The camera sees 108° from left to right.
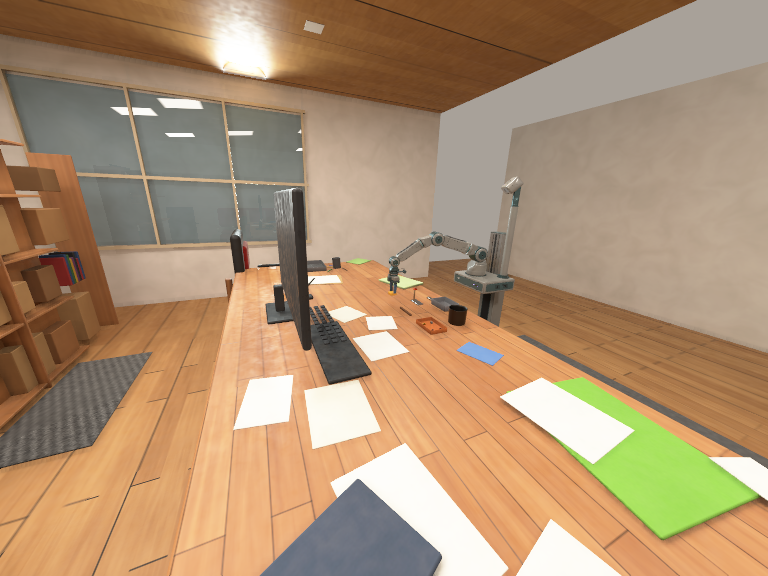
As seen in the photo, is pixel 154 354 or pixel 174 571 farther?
pixel 154 354

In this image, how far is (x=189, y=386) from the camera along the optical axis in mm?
2289

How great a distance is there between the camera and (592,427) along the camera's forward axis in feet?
3.205

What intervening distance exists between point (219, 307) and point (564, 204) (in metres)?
5.915

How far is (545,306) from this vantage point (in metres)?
4.320

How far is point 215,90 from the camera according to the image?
11.816 ft

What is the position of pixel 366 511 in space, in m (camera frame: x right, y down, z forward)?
(-0.043, 0.556, 0.690)

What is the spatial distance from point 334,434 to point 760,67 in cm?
543.7

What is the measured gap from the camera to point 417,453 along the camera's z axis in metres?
0.875

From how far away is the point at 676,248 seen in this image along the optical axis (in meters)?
3.688

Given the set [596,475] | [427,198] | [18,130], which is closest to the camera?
[596,475]

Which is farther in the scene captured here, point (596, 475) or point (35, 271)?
point (35, 271)

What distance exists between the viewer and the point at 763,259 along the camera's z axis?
10.039 ft

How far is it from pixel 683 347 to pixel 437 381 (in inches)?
147.00

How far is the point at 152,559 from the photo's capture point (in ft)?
3.938

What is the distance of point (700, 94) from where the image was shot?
132.30 inches

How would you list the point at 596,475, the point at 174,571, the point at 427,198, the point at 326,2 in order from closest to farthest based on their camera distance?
the point at 174,571, the point at 596,475, the point at 326,2, the point at 427,198

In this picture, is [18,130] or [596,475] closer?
[596,475]

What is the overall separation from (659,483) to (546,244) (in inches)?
209.17

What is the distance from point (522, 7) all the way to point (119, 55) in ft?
13.968

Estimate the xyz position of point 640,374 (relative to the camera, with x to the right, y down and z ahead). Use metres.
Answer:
(2.431, 0.820, 2.632)

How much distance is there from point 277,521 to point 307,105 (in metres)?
4.768

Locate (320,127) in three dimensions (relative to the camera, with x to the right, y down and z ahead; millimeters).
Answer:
(-965, -2438, 4218)
